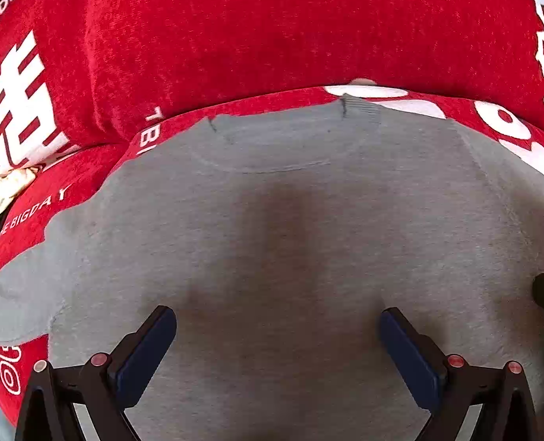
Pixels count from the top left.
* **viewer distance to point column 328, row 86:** 0.23 meters
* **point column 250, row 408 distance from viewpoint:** 0.09 meters
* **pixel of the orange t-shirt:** not in this picture
